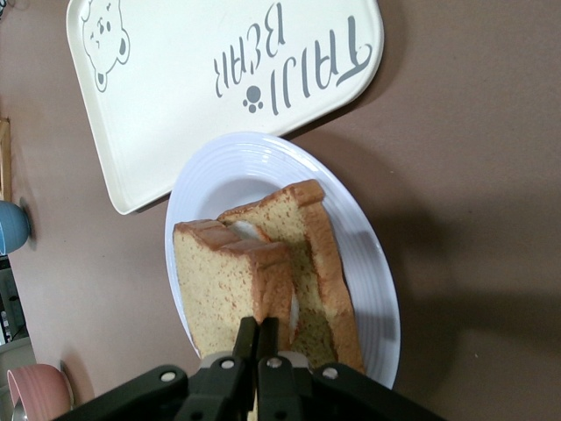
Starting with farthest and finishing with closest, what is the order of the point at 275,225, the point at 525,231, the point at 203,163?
the point at 203,163, the point at 275,225, the point at 525,231

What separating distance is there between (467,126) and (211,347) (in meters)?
0.186

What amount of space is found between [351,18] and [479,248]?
142 mm

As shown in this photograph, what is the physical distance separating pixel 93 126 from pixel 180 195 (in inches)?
9.30

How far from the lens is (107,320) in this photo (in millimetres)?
563

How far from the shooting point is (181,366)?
41.1 centimetres

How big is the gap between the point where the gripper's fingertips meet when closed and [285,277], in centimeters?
3.1

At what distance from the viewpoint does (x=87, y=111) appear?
16.91 inches

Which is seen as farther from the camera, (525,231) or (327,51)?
(327,51)

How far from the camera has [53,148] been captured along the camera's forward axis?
0.596 m

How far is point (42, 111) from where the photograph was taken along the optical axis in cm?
60.2

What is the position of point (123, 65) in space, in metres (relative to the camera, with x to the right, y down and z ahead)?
(-0.175, -0.161, 0.369)

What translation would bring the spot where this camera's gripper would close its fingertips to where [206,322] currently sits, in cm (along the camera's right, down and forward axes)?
(-3.5, 0.7, 4.1)

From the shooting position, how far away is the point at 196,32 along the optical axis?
0.280 meters

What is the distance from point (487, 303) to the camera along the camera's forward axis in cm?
17.1

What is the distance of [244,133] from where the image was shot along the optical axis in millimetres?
218

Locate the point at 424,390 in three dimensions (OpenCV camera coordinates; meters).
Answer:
(0.086, 0.108, 0.203)

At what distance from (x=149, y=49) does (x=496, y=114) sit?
31.1 cm

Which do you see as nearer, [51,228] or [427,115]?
[427,115]

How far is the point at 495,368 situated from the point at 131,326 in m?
0.472

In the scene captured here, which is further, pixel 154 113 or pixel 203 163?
pixel 154 113

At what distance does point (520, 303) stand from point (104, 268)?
0.537 m

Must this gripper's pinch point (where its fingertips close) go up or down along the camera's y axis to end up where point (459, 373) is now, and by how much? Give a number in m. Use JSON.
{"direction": "down", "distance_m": 0.030}

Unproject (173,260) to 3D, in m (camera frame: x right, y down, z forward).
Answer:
(-0.101, 0.044, 0.311)

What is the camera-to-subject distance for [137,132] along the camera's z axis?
1.227 feet

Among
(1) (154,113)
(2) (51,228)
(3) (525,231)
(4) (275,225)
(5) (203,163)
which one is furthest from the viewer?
(2) (51,228)

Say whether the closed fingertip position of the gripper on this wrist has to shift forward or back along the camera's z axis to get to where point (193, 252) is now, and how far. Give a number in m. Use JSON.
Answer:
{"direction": "forward", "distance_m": 0.042}
